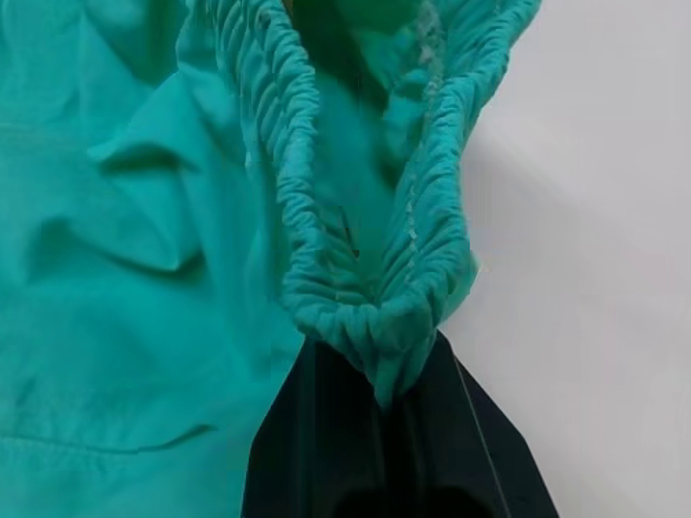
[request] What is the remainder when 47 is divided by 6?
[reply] The remainder is 5.
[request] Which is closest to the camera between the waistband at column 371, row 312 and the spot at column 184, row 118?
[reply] The waistband at column 371, row 312.
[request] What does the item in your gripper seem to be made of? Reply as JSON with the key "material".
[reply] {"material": "fabric"}
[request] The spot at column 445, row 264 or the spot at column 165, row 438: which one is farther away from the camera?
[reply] I think the spot at column 165, row 438.
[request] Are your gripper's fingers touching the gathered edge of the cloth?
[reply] Yes, the fingertips are pinching the gathered edge.
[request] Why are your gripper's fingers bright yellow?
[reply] They aren't yellow; they're black.
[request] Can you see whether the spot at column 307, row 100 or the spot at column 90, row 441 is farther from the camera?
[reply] The spot at column 90, row 441.
